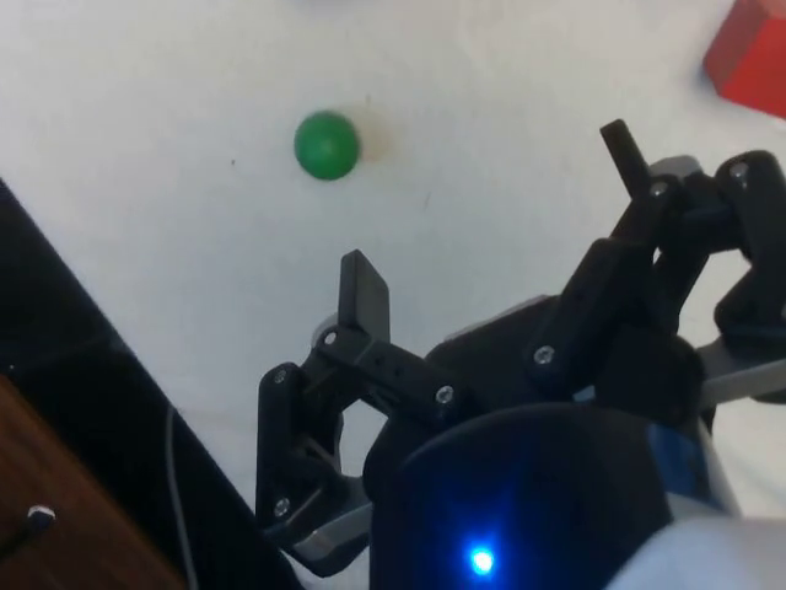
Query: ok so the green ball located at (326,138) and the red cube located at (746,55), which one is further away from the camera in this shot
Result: The farther one is the green ball.
